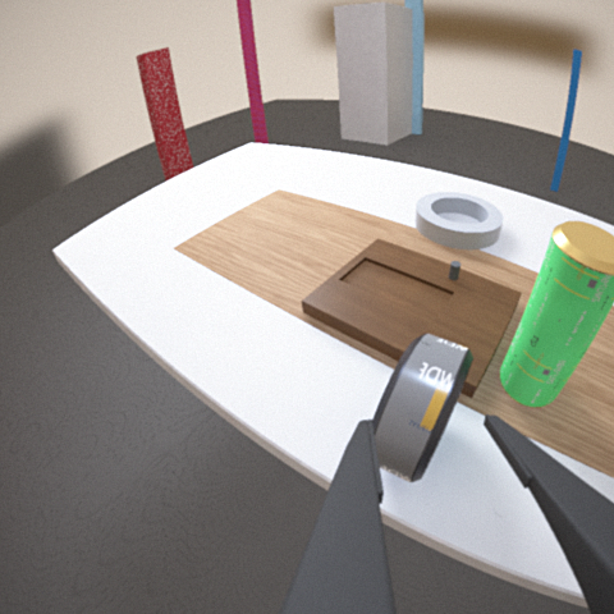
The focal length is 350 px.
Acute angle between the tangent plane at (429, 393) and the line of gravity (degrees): 69°
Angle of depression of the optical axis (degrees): 42°
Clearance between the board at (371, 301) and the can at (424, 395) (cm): 1.6 cm
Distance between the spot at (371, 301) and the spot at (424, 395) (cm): 15.8 cm
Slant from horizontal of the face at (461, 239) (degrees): 90°
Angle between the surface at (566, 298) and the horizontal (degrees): 90°
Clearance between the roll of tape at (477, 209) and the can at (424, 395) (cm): 20.4 cm
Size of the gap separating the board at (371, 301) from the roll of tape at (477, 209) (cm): 5.2 cm
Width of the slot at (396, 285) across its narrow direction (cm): 4.6 cm
